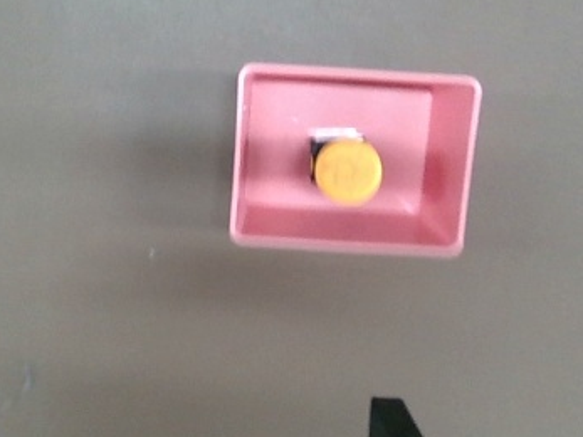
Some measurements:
[request] Tell me the distance between the camera and the spot at column 442, row 113. Tell me briefly.
[reply] 44.3 cm or so.
[request] Can you tell how far the spot at column 256, row 111 is from the camera? Answer in a sentence.
[reply] The spot at column 256, row 111 sits about 45.4 cm away.
[request] The spot at column 185, row 264 is how far from the camera? Tell me briefly.
[reply] Roughly 47.6 cm from the viewpoint.
